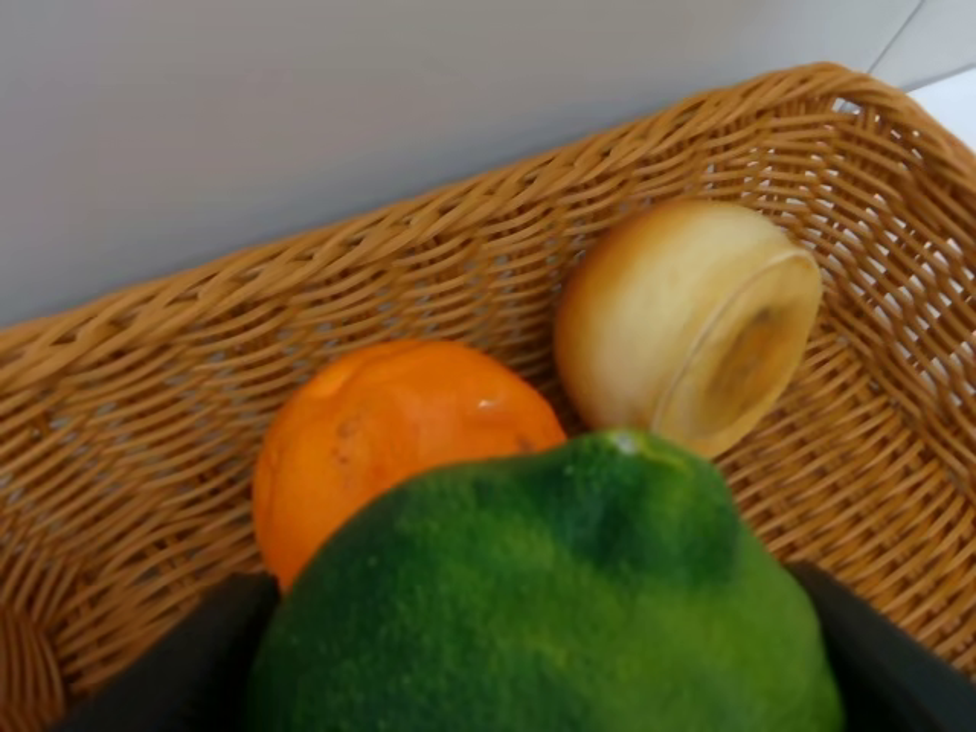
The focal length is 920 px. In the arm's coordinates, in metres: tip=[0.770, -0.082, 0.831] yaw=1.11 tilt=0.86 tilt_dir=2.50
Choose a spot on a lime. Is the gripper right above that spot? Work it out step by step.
Lime: at (549, 612)
Where the gripper would land: (520, 597)
Error right in the image ≈ -0.009 m (as if seen from straight overhead; perspective puts the point's pixel right of the landing spot)
Error up in the image ≈ -0.010 m
Image right, in the arm's axes = (cos(yaw), sin(yaw)) = (cos(1.11), sin(1.11)) = (0.445, 0.896)
Image up, in the arm's axes = (-sin(yaw), cos(yaw)) = (-0.896, 0.445)
Move = error right · image right + error up · image up = -0.009 · (0.445, 0.896) + (-0.010) · (-0.896, 0.445) = (0.005, -0.013) m
Goal = tip + move = (0.770, -0.082) + (0.005, -0.013) = (0.775, -0.095) m
Length of the move = √(0.005² + (-0.013)²) = 0.014 m
Lined up (within 0.02 m)? 0.014 < 0.02, so yes
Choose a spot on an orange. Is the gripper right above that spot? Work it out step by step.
Orange: at (389, 435)
Where the gripper would land: (520, 597)
Error right in the image ≈ -0.014 m
Error up in the image ≈ 0.043 m
Image right, in the arm's axes = (cos(yaw), sin(yaw)) = (cos(1.11), sin(1.11)) = (0.445, 0.896)
Image up, in the arm's axes = (-sin(yaw), cos(yaw)) = (-0.896, 0.445)
Move = error right · image right + error up · image up = -0.014 · (0.445, 0.896) + 0.043 · (-0.896, 0.445) = (-0.045, 0.007) m
Goal = tip + move = (0.770, -0.082) + (-0.045, 0.007) = (0.725, -0.075) m
Length of the move = √((-0.045)² + 0.007²) = 0.046 m
Lined up (within 0.02 m)? 0.046 ≥ 0.02, so no
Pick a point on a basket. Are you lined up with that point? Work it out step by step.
Basket: at (139, 383)
Where the gripper would land: (520, 597)
Error right in the image ≈ -0.066 m
Error up in the image ≈ 0.060 m
Image right, in the arm's axes = (cos(yaw), sin(yaw)) = (cos(1.11), sin(1.11)) = (0.445, 0.896)
Image up, in the arm's axes = (-sin(yaw), cos(yaw)) = (-0.896, 0.445)
Move = error right · image right + error up · image up = -0.066 · (0.445, 0.896) + 0.060 · (-0.896, 0.445) = (-0.083, -0.032) m
Goal = tip + move = (0.770, -0.082) + (-0.083, -0.032) = (0.687, -0.114) m
Length of the move = √((-0.083)² + (-0.032)²) = 0.089 m
Lined up (within 0.02 m)? 0.089 ≥ 0.02, so no
